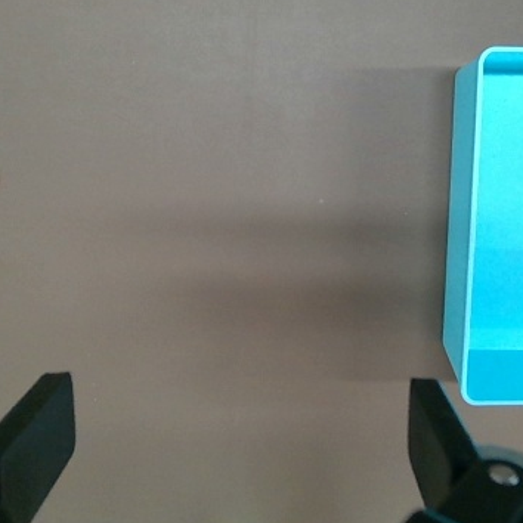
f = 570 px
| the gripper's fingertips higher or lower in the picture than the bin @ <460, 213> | lower |
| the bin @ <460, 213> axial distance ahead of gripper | 38.2 centimetres |
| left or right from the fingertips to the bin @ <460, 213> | right |
